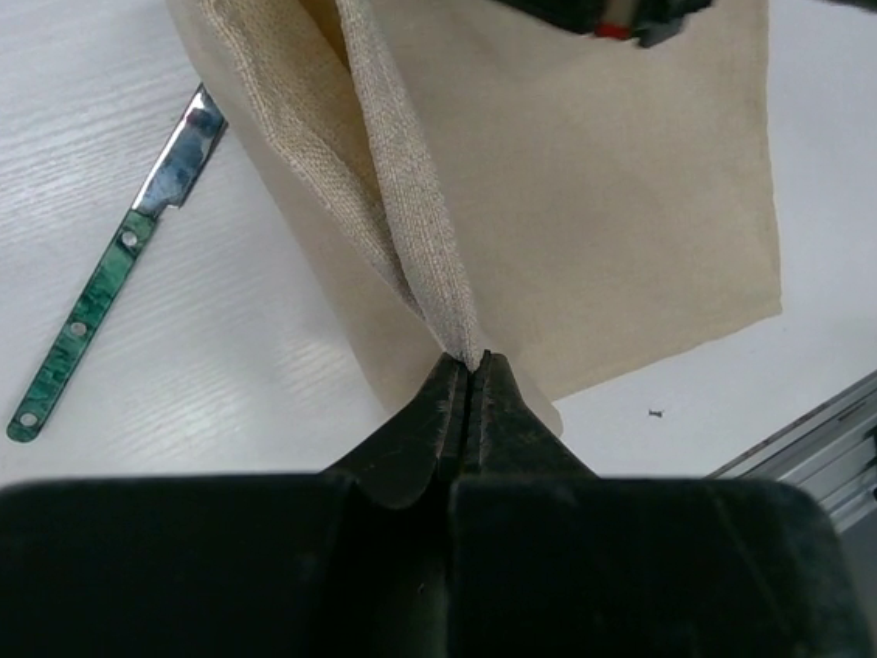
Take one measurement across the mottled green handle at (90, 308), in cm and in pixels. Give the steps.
Actual size ≈ 11.7 cm
Opposite edges: (17, 440), (144, 214)
Size in pixels = √((144 − 17)² + (440 − 214)²) = 259 px
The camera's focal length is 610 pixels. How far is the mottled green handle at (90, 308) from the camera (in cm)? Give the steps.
Distance = focal length × actual size ÷ size in pixels = 610 × 11.7 ÷ 259 = 27.6 cm
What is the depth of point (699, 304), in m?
0.394
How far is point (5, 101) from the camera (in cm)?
24.1
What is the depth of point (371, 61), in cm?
13.9
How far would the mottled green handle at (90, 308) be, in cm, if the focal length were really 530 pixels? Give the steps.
Distance = focal length × actual size ÷ size in pixels = 530 × 11.7 ÷ 259 = 23.9 cm
